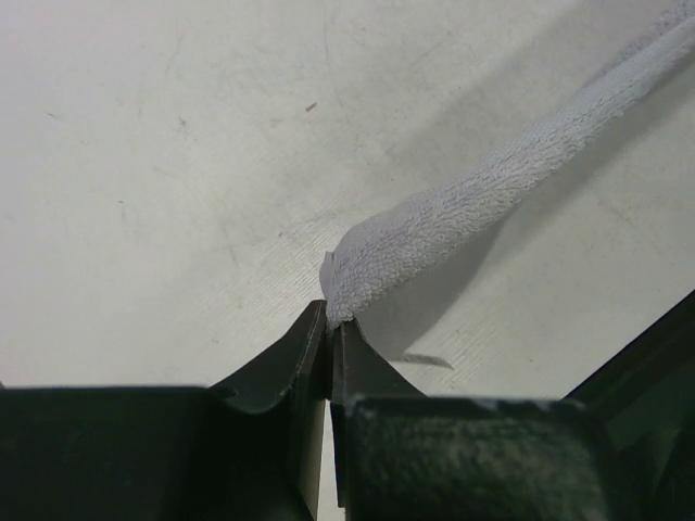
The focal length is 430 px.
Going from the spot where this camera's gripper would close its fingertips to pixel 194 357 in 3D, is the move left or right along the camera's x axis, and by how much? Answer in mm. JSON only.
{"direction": "left", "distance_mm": 132}

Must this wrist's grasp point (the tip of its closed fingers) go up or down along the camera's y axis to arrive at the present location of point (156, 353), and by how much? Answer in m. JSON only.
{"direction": "down", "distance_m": 0.064}

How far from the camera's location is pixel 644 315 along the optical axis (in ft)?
1.197

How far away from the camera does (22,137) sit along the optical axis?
0.416m

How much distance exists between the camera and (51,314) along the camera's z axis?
40.0 centimetres

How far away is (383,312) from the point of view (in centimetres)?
37.9

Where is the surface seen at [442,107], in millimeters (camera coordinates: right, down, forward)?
(89, -145, 391)

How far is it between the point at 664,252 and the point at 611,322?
77 mm

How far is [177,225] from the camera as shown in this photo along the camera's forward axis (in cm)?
39.8

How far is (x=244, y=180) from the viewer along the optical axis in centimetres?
39.7

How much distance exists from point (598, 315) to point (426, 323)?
149 mm

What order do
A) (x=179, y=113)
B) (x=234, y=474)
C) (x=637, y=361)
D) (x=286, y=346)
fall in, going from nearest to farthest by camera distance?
(x=234, y=474) < (x=286, y=346) < (x=637, y=361) < (x=179, y=113)

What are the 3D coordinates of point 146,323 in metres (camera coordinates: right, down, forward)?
(-0.184, 0.054, 0.393)

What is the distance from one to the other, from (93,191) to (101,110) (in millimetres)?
81

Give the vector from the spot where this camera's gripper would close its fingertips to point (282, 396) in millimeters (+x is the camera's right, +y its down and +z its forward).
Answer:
(-5, 5, -79)

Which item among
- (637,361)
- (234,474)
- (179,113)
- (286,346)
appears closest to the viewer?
(234,474)

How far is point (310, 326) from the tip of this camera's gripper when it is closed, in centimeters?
3.1

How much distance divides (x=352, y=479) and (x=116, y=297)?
0.426 metres

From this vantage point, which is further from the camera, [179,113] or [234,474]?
[179,113]

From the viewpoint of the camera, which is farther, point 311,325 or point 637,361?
point 637,361

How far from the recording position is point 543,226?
0.377 meters

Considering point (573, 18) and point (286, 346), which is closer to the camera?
point (286, 346)

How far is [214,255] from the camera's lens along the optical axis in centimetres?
39.4

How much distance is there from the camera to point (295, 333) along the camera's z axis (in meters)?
0.113

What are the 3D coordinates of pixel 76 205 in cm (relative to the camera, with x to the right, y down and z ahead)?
(-25.8, -5.7, 40.6)

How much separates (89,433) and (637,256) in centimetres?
43.6

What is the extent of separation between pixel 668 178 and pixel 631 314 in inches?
4.93
